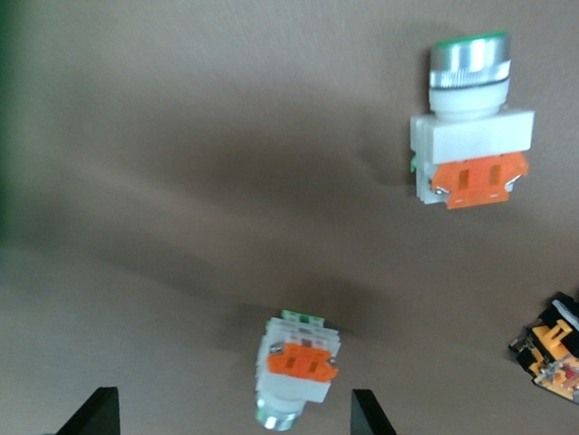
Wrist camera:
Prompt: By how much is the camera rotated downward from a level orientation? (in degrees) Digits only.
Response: 68

